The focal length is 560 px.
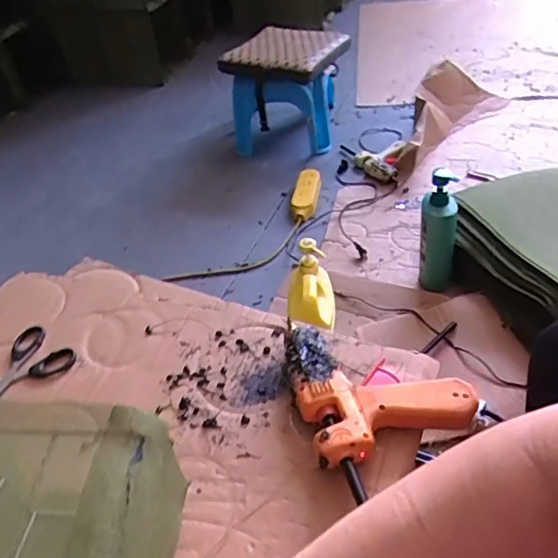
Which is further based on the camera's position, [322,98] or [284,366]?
[322,98]

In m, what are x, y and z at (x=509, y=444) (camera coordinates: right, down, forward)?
(0.122, 0.087, 0.294)

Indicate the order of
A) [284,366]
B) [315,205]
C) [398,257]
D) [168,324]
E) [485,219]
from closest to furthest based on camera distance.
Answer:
[284,366]
[168,324]
[485,219]
[398,257]
[315,205]

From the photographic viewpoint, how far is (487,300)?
1032 millimetres

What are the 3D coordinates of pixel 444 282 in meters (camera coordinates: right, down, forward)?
(0.328, 0.007, 1.106)

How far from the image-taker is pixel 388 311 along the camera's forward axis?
1.09 metres

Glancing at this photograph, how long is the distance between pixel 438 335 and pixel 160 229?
0.73 metres

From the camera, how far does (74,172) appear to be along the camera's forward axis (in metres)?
1.70

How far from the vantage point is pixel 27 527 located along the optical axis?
0.36 metres

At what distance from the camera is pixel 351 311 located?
3.606ft

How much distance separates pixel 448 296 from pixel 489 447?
797 mm

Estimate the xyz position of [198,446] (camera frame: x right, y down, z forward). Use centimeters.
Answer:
(-7.8, 16.3, 54.4)

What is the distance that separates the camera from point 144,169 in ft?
5.30

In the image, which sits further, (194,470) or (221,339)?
(221,339)

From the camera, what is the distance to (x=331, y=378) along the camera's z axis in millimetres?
537

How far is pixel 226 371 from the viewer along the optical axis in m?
0.61

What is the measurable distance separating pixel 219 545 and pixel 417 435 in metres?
0.20

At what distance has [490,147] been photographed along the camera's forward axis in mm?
1498

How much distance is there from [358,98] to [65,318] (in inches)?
57.27

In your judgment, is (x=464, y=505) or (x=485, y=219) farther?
(x=485, y=219)

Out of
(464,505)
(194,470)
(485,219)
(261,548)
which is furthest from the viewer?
(485,219)

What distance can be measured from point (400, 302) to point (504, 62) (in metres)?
1.18

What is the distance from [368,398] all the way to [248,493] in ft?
0.46
